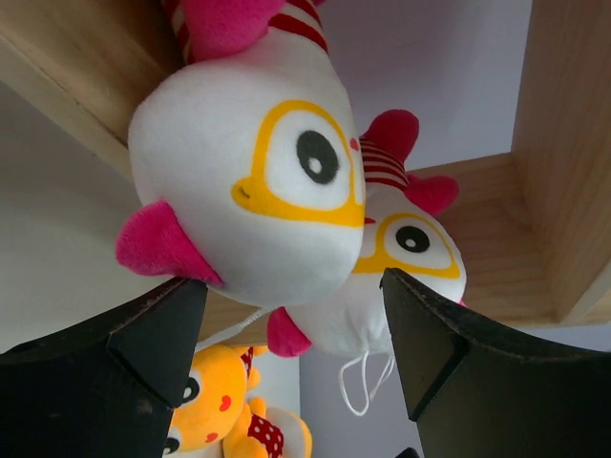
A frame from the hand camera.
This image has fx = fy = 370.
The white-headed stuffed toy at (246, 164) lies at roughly 4.7 in from the camera.
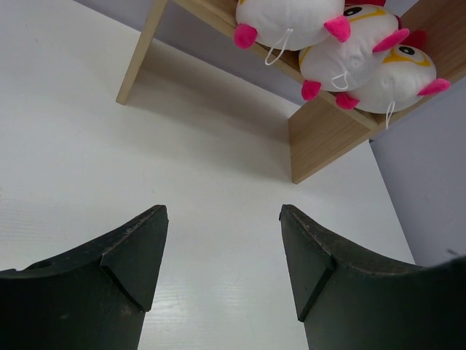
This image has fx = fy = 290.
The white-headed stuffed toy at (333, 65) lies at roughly 13.5 in from the camera.
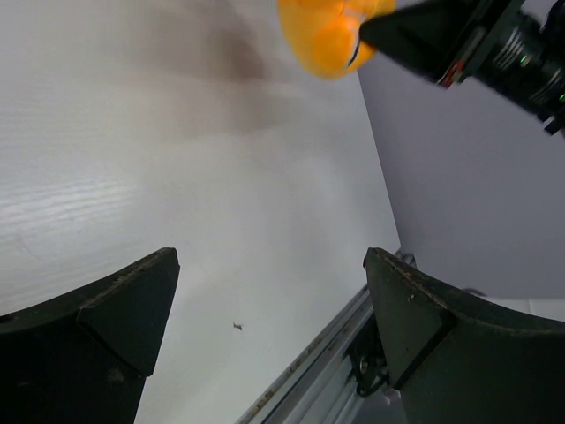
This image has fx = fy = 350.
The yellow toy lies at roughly 10.8 in from the camera.
